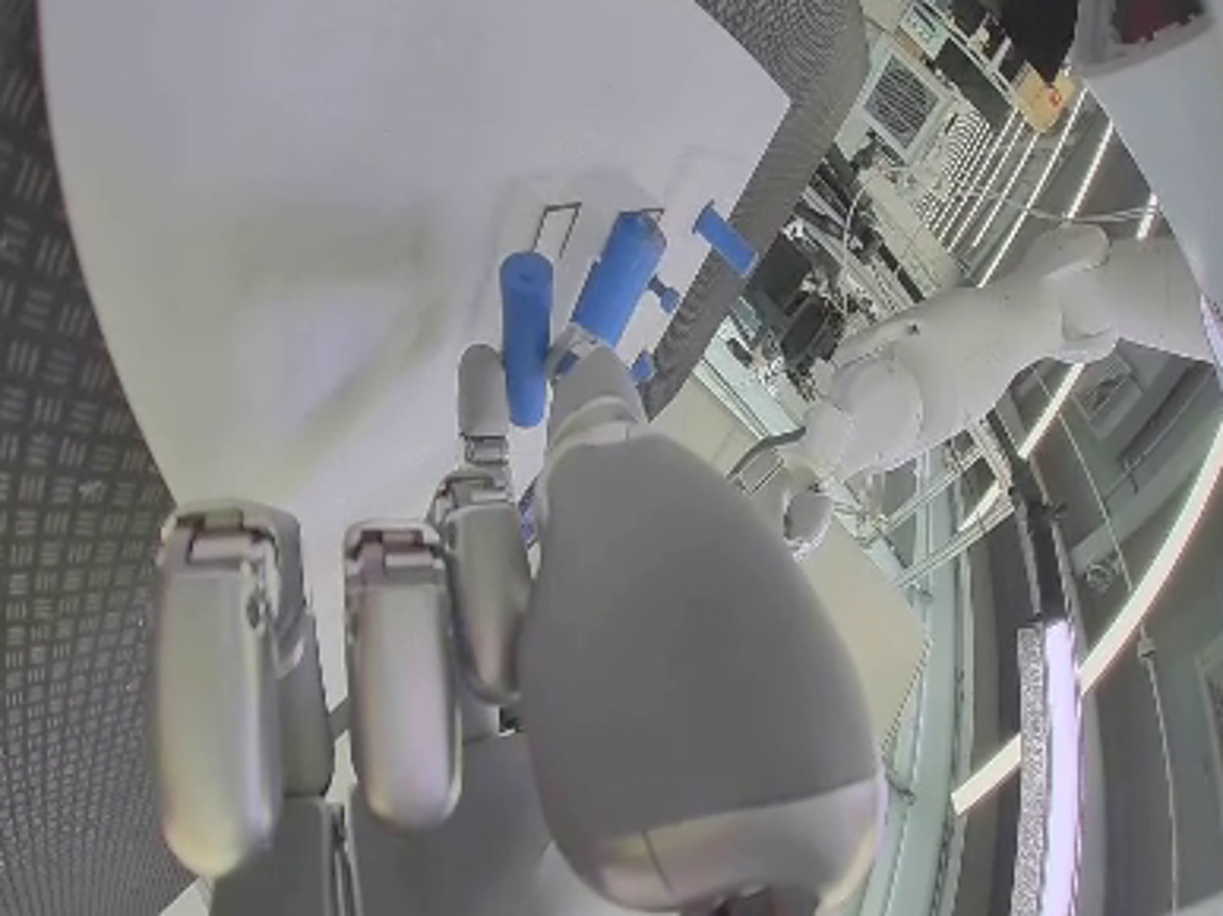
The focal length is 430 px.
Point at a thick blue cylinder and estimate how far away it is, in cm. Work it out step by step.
Location: (627, 270)
Opposite edges: (595, 263), (646, 289)
Apparent size = sqrt((646 - 595)**2 + (289 - 263)**2) = 57 px
True size ~ 2.2 cm
Distance from the camera = focal length * true size / apparent size = 430 * 2.2 / 57 = 16.6 cm
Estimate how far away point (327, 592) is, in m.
0.186
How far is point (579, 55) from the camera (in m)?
0.102
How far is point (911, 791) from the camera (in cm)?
148.9
